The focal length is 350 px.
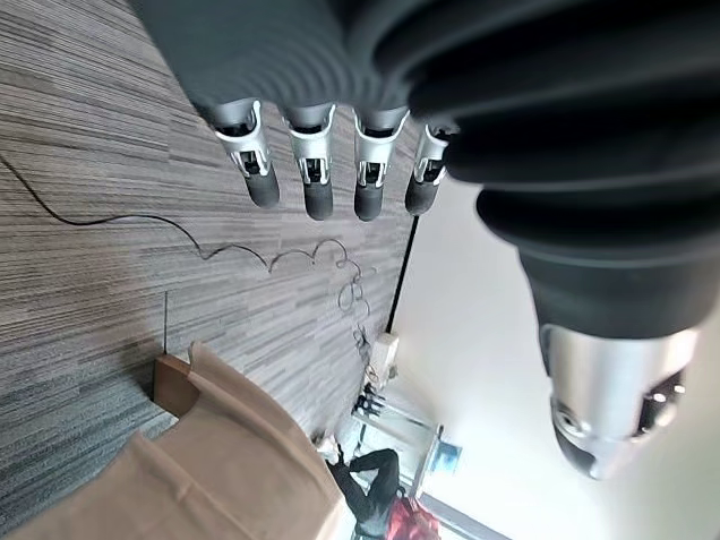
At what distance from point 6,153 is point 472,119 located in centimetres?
68.0

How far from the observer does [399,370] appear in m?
2.390

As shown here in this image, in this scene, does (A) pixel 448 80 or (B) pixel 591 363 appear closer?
(A) pixel 448 80

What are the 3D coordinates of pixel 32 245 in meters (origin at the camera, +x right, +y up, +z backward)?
(-0.500, 0.037, -0.555)

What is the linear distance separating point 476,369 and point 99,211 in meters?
2.055

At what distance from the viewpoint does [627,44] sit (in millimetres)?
45

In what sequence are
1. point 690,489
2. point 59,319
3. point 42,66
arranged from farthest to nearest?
point 690,489 > point 59,319 > point 42,66

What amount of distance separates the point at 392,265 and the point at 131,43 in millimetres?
1654

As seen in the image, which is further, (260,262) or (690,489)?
(690,489)

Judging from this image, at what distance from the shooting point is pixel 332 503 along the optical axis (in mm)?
578

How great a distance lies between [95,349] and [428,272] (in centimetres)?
176.9

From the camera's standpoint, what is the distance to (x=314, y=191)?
165 millimetres

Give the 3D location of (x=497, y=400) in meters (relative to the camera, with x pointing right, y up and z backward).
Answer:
(0.851, -0.807, -2.132)

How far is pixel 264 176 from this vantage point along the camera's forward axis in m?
0.148

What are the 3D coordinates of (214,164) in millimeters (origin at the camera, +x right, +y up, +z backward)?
(-320, 231, -808)

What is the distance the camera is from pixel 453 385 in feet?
7.343

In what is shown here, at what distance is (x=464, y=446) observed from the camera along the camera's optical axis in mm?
2278

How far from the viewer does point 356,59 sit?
6.4 centimetres

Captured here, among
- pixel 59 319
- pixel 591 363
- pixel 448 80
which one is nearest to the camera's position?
pixel 448 80

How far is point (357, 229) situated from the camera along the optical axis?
1.534 metres

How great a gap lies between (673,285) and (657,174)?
2.5cm

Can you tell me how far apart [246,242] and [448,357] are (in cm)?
165.2

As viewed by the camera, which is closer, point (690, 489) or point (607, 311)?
point (607, 311)
